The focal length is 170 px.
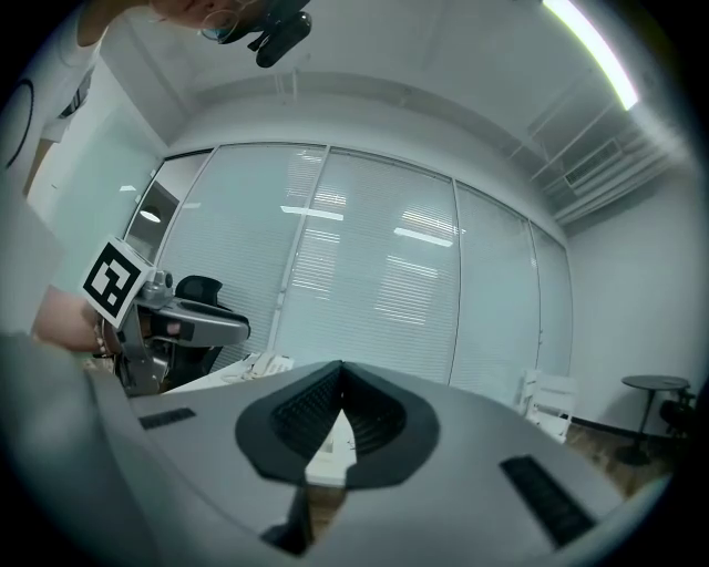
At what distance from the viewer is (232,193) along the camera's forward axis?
3.282 ft

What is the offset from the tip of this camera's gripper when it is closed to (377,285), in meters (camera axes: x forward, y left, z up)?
(0.862, -0.157, 0.030)

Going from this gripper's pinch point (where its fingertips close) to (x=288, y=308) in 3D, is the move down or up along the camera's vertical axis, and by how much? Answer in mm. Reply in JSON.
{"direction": "down", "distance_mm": 98}

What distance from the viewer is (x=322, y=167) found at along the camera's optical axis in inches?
43.70

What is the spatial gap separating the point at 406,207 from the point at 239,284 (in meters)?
1.21

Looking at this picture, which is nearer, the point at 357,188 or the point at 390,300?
the point at 390,300

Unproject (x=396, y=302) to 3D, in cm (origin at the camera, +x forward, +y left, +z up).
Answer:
(95.7, -26.1, -12.7)

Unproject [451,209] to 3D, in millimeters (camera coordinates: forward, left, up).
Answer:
(1161, -798, 571)

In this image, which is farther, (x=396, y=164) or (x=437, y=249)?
(x=396, y=164)

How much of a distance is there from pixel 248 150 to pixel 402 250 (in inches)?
61.19

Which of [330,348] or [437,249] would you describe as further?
[437,249]

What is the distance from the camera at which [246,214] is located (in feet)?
3.21

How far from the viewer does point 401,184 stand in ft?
3.81

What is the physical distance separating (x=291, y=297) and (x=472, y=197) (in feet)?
5.59

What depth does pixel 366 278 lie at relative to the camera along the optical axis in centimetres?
97.0

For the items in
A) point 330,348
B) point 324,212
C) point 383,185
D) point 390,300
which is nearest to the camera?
point 330,348

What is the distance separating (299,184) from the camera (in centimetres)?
106.1

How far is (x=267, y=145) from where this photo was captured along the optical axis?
112.6cm

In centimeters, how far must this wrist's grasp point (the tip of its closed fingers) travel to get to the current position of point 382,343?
86.7

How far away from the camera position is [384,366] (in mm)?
874

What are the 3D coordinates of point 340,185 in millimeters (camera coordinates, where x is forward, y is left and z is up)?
(1095, 77, 683)

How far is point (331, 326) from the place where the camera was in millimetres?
893

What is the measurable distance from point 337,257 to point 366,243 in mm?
203

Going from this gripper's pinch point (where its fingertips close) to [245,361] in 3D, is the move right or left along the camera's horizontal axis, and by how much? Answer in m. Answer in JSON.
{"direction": "left", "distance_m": 0.465}

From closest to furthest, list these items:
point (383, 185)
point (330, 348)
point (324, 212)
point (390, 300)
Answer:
point (330, 348)
point (390, 300)
point (324, 212)
point (383, 185)

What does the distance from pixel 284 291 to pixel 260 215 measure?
54.8 centimetres

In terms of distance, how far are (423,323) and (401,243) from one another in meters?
0.53
